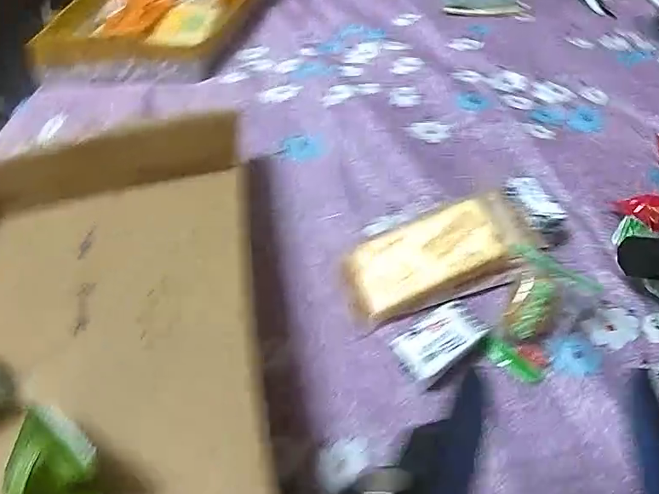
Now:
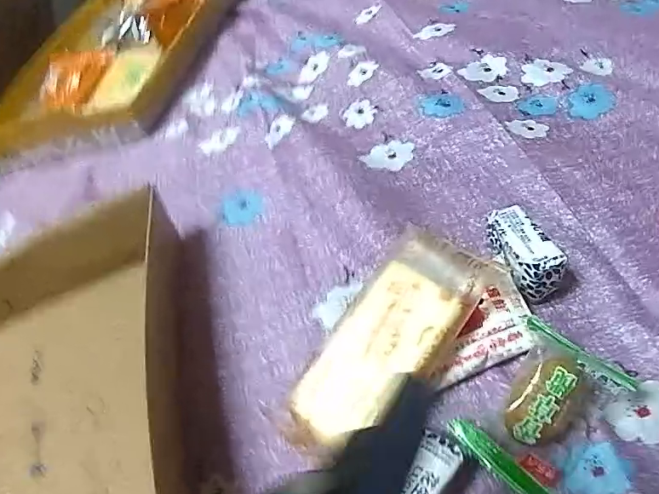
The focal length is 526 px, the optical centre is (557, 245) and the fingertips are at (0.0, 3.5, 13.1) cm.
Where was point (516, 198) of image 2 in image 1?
[527, 176]
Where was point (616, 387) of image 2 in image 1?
[593, 308]
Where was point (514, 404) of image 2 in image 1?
[512, 310]
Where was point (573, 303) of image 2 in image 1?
[564, 251]
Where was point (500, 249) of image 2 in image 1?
[516, 205]
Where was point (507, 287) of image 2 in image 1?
[522, 230]
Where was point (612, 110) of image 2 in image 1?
[603, 129]
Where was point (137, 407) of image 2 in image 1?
[219, 281]
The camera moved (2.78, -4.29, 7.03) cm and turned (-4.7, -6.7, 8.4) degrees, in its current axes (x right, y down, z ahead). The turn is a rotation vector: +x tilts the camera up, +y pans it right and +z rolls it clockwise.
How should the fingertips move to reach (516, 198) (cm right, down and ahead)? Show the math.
Same point in image 1: (527, 176)
Lens distortion: small
Without the rotation = (527, 176) rotated by (4.7, 6.7, -8.4) degrees = (575, 132)
Parallax in y = 132 − 198 = -66 px
Pixels from centre = 132 − 245 = -113 px
Depth = (focal length × move down − pixels from centre × move ahead) ÷ parallax = (526 × (-4.29) − (-113) × 7.03) ÷ (-66) = (-2256.54 − (-794.39)) ÷ (-66) = -1462.15 ÷ (-66) = 22.2 cm
Right of the camera = (x − centre x) × depth ÷ focal length = (516 − 557) × 22.2 ÷ 526 = -1.7 cm
Down from the camera = (y − centre y) × depth ÷ focal length = (198 − 245) × 22.2 ÷ 526 = -2.0 cm
Offset = (right, down, depth) − fingertips = (-1.7, -2.0, 22.2) − (0.0, 3.5, 13.1) = (-1.7, -5.5, 9.1) cm
Between the fingers? no
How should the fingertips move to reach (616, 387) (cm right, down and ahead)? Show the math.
Same point in image 1: (593, 308)
Lens distortion: small
Without the rotation = (593, 308) rotated by (4.7, 6.7, -8.4) degrees = (661, 255)
Parallax in y = 255 − 387 = -132 px
Pixels from centre = 255 − 245 = 10 px
Depth = (focal length × move down − pixels from centre × move ahead) ÷ parallax = (526 × (-4.29) − 10 × 7.03) ÷ (-132) = (-2256.54 − 70.3) ÷ (-132) = -2326.84 ÷ (-132) = 17.6 cm
Right of the camera ≈ 2.1 cm
Down from the camera ≈ 4.9 cm
Offset = (right, down, depth) − fingertips = (2.1, 4.9, 17.6) − (0.0, 3.5, 13.1) = (2.1, 1.4, 4.5) cm
Between the fingers? no
